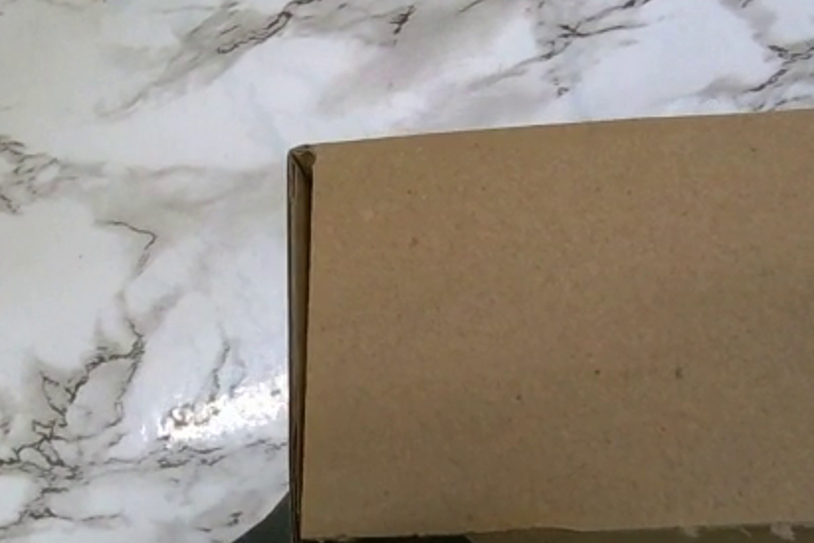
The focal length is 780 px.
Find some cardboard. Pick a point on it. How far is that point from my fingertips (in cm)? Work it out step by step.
Where the fingertips would meet: at (364, 478), depth ≈ 14.9 cm
Cardboard: at (706, 320), depth ≈ 8.2 cm
Ahead = object depth - fingertip depth = 8.2 - 14.9 = -6.7 cm
Right of the fingertips ≈ 3.9 cm
Down from the fingertips ≈ -2.5 cm
Straight-line distance = √(ahead² + right² + down²) = √((-6.7)² + 3.9² + (-2.5)²) = 8.1 cm
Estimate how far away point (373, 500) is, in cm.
8.5
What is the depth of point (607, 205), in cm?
8.5
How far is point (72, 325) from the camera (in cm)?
20.4
